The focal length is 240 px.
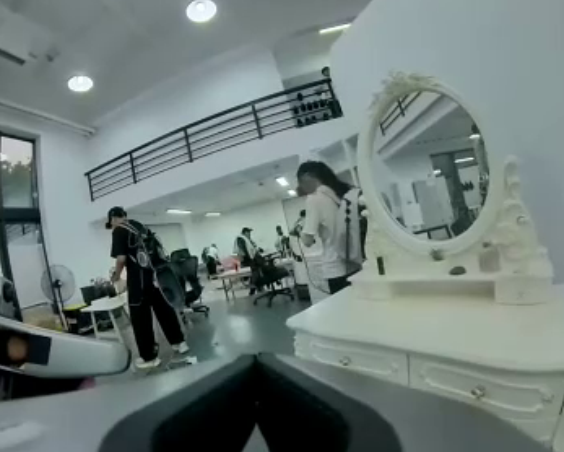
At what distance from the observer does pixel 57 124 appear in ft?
13.560

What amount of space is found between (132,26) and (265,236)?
198.57 inches

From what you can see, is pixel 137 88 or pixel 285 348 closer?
pixel 285 348

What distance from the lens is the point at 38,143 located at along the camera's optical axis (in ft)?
12.146

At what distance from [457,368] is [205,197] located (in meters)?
5.311

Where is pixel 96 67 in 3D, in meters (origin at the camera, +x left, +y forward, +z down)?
(3.519, 3.528, -3.155)

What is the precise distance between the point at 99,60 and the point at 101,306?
4.552m

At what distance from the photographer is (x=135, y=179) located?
4.682 m

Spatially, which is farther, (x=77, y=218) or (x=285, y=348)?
(x=77, y=218)

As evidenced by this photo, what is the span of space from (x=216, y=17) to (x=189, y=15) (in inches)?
20.57

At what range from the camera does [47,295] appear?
131.86 inches

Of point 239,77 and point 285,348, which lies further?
point 239,77

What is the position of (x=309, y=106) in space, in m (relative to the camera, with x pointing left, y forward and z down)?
(-0.553, 4.436, -2.267)

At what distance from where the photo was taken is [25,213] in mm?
3338

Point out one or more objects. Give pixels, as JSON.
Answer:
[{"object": "knob", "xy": [477, 394]}]

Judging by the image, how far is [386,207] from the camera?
1.008 metres

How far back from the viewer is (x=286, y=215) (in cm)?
586.7

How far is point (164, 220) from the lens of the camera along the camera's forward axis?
5673mm
